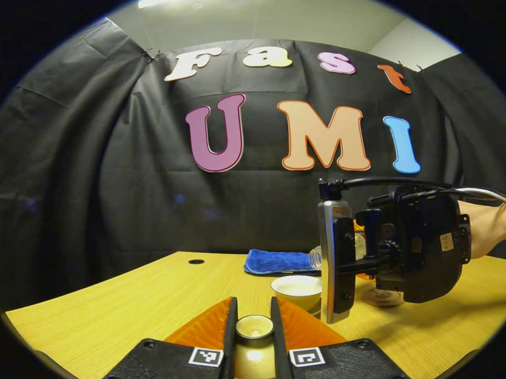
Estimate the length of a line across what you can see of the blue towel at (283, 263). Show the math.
Physical size ≈ 16.2 cm
Edge pixels: (245, 261), (311, 266)
Size in the image = sqrt((311 - 245)^2 + (266 - 261)^2) = 66 px
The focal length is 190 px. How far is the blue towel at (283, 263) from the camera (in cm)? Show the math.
Distance = focal length * physical size / size in the image = 190 * 16.2 / 66 = 46.6 cm
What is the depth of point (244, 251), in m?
0.672
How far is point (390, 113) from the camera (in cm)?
60.6
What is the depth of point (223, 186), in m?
0.654
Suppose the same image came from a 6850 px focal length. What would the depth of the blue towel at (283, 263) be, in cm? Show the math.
Distance = focal length * physical size / size in the image = 6850 * 16.2 / 66 = 1681.4 cm
